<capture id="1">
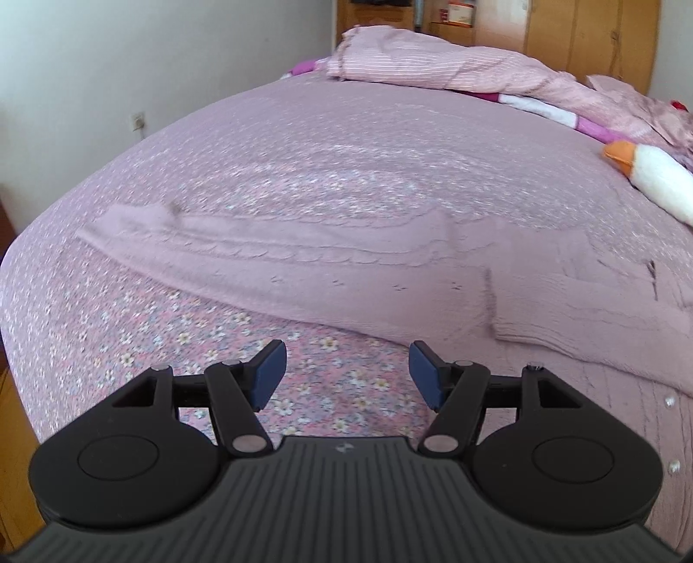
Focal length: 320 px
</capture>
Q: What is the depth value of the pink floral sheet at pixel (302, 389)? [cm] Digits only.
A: 19.3
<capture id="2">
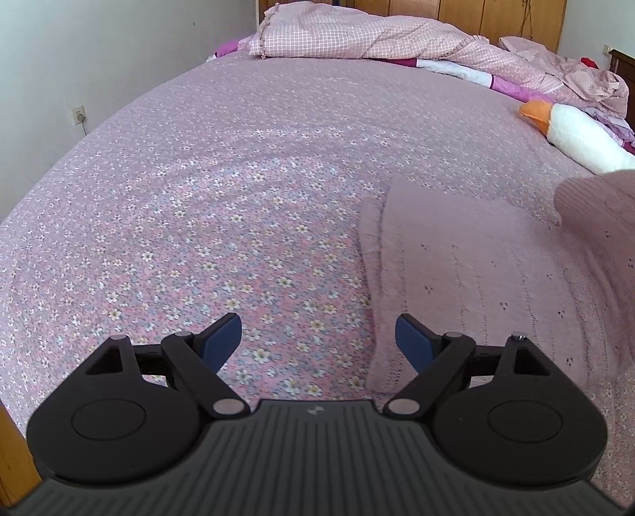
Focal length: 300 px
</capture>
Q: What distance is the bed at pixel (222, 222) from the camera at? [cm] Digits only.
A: 29.0
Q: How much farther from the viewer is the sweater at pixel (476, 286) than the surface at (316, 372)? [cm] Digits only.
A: 4.9
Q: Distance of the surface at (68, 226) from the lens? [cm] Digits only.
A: 27.6
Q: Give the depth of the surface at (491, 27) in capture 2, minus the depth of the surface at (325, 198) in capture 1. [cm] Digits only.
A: 128.0
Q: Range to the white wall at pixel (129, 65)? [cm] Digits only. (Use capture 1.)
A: 103.2
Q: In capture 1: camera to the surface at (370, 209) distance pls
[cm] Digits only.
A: 33.6
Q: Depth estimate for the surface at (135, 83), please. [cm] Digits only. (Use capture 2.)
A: 136.3
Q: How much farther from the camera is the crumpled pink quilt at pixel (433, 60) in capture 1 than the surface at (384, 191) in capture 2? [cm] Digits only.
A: 48.0
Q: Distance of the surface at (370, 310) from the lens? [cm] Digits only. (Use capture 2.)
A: 23.0
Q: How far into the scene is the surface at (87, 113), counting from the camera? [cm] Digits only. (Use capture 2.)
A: 109.9
